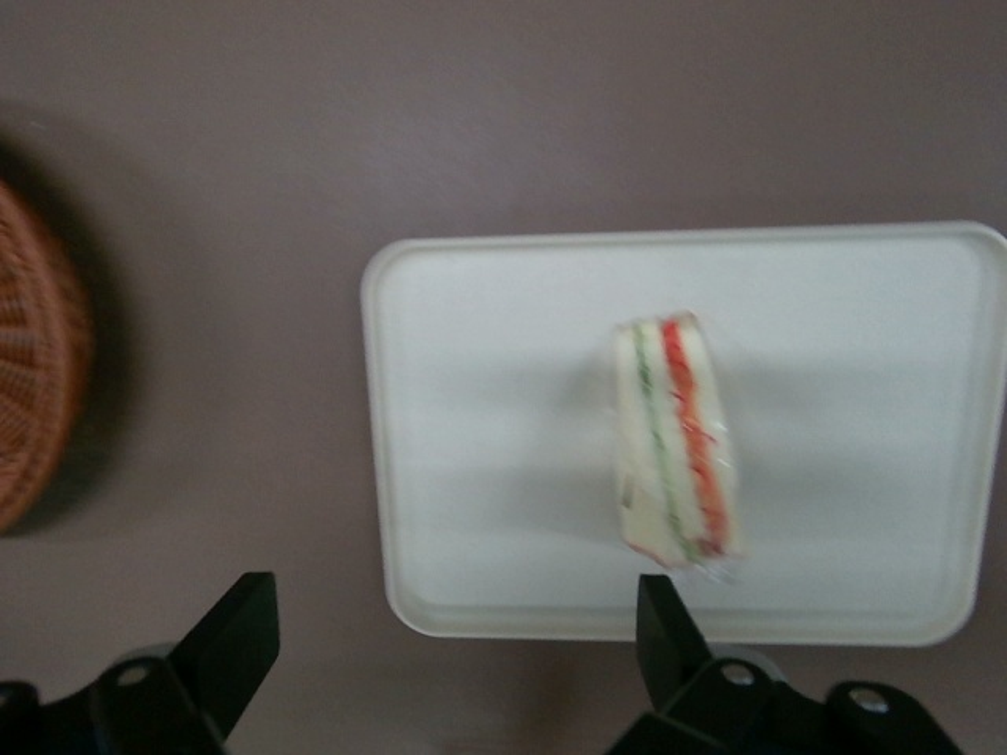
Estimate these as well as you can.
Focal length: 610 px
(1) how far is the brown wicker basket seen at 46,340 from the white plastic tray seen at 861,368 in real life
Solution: Roughly 477 millimetres
